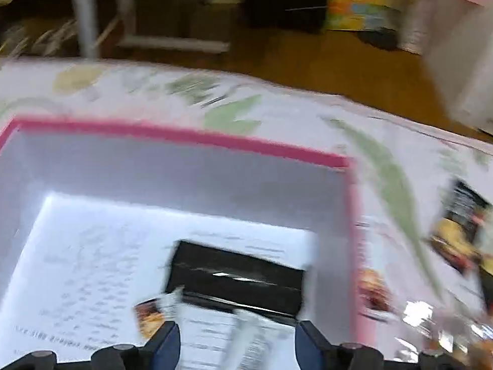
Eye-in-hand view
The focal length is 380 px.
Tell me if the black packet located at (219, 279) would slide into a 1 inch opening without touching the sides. no
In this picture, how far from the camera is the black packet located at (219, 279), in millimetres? 317 millimetres
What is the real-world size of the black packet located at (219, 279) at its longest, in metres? 0.117 metres
